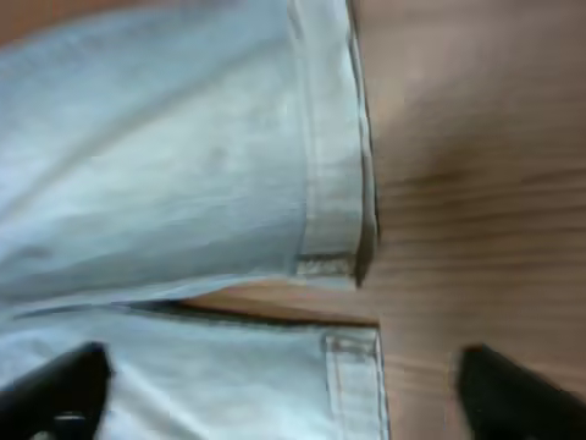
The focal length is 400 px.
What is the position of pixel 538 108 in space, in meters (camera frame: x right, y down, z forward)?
(0.129, -0.059, 0.209)

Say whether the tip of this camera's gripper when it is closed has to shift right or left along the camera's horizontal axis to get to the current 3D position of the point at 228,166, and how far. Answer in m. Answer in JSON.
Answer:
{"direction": "left", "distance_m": 0.042}

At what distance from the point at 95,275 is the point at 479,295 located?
299mm

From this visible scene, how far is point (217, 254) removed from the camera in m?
0.294

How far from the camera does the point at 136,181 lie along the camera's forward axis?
11.81 inches

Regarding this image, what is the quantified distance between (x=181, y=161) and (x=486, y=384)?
24.6 centimetres

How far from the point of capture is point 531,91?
209 millimetres

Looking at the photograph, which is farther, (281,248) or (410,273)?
(281,248)

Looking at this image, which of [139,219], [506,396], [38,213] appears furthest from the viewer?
[38,213]

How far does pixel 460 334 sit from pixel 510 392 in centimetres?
19.4

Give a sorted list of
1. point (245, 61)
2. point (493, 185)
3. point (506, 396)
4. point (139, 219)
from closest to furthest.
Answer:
point (506, 396) → point (493, 185) → point (245, 61) → point (139, 219)

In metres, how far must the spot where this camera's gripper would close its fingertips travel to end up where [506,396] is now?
0.047

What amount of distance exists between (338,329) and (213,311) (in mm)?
99

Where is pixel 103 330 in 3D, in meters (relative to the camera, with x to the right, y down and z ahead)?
(-0.171, 0.099, 0.350)

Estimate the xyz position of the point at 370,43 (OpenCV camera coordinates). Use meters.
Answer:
(0.044, -0.101, 0.227)

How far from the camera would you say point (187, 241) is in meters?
0.299

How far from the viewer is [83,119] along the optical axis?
30.1 cm

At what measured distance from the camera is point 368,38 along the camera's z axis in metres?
0.226

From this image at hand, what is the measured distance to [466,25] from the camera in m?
0.210

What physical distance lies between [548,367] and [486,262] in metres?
0.075

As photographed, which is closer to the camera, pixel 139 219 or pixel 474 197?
pixel 474 197

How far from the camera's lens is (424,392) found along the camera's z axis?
0.270m

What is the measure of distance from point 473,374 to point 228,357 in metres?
0.254

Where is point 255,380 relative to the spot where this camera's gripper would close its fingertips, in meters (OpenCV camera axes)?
(-0.027, 0.092, 0.216)

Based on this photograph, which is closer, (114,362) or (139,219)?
(139,219)

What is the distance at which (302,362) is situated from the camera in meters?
0.294

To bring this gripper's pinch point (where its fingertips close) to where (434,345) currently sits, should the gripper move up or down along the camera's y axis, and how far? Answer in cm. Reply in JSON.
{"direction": "down", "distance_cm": 4.7}
